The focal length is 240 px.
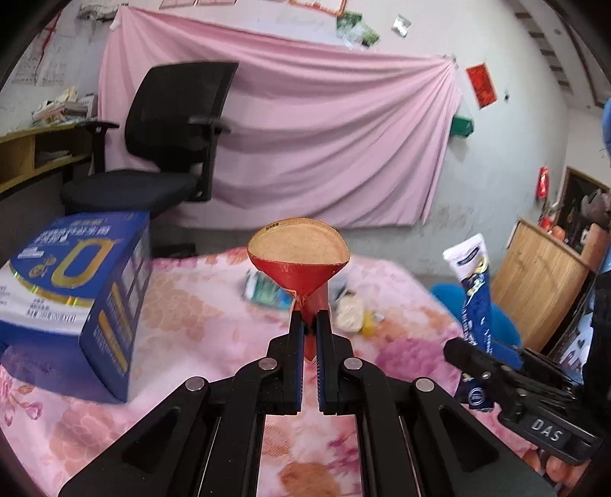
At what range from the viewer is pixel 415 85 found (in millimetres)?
905

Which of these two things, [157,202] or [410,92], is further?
[410,92]

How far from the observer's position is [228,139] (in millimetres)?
870

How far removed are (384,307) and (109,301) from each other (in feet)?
1.045

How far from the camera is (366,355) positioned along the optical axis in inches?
8.02

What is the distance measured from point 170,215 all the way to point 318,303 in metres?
1.051

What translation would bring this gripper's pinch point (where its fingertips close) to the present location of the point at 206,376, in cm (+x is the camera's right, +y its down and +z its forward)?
(-7.4, 5.3, 1.7)

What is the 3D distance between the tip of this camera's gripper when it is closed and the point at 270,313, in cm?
11.0

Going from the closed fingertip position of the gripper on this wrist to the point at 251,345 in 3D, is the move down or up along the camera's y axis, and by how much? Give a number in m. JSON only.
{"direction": "down", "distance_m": 0.040}

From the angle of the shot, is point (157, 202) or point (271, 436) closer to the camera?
point (271, 436)

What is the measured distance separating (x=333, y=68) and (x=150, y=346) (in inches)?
45.81

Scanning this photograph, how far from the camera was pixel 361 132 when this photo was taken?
39.72 inches

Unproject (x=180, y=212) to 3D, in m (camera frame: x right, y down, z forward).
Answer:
(-0.569, -0.205, 0.940)

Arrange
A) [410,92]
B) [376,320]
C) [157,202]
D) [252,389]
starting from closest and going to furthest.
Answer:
[252,389] → [376,320] → [157,202] → [410,92]

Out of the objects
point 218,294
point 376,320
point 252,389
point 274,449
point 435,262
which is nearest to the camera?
point 252,389

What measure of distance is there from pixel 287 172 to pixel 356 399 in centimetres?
104.2

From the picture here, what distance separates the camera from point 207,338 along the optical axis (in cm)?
18.1

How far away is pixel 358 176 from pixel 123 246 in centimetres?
108.9

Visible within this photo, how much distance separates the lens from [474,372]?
0.324 ft

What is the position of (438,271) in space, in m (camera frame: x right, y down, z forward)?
(1.075, 0.109, 1.683)

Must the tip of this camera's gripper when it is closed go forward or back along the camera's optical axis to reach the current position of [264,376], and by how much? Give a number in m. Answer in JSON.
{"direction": "back", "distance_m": 0.062}

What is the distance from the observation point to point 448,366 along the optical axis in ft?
0.669

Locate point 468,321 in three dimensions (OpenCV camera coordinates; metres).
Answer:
(0.122, 0.048, 0.141)

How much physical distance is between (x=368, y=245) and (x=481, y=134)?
4.040 ft

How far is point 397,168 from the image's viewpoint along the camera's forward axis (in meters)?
1.100

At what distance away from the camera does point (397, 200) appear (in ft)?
3.970

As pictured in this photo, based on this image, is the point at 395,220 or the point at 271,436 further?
the point at 395,220
